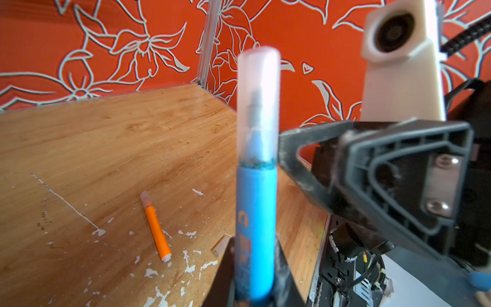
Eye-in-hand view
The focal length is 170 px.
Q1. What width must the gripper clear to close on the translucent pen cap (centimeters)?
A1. 1.4 cm

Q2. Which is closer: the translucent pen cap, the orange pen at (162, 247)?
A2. the translucent pen cap

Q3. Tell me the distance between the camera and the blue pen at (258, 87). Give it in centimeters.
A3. 5.4 cm

